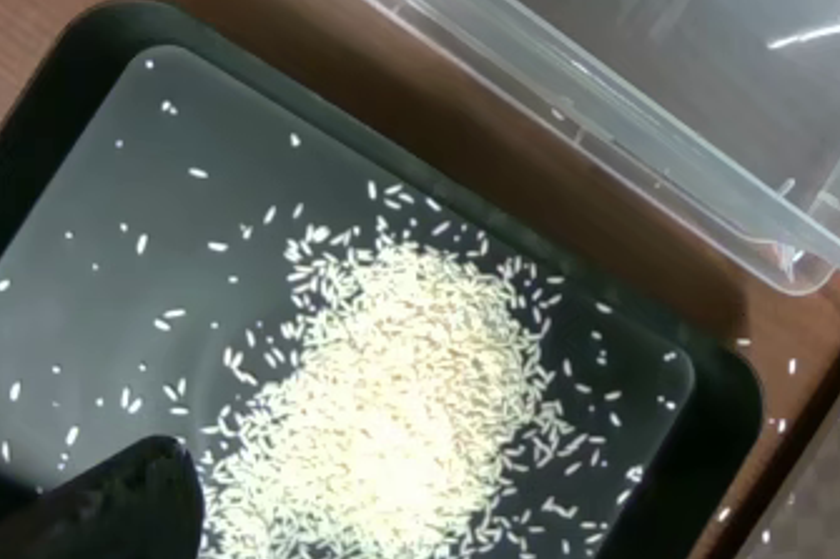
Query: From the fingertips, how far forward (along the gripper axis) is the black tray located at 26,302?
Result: 15.6 cm
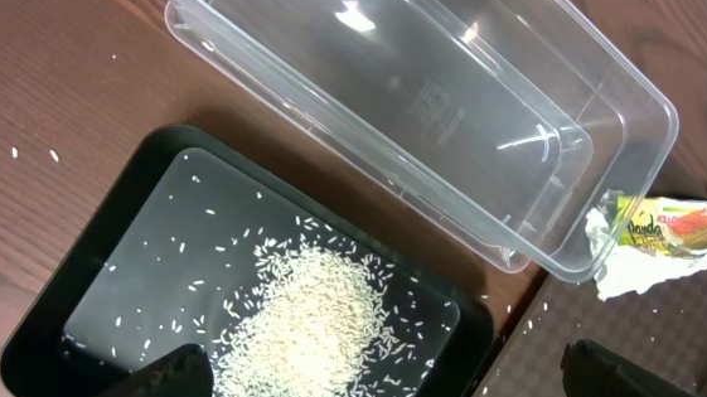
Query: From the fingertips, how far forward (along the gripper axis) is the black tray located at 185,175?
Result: 19.3 cm
